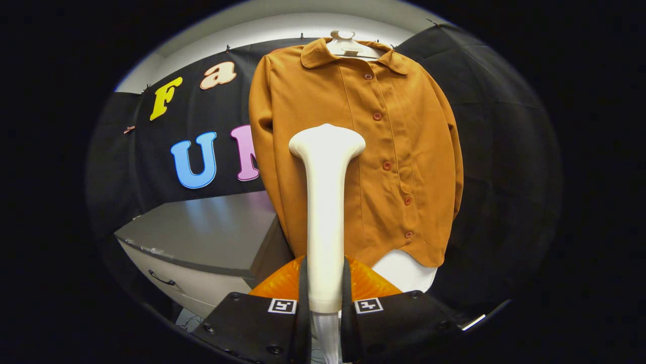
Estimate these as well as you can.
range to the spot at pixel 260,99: 0.24 m
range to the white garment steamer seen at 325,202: 0.14 m
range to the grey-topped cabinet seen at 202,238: 0.18 m
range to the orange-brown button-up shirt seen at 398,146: 0.27 m
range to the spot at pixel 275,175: 0.26 m
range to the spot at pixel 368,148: 0.27 m
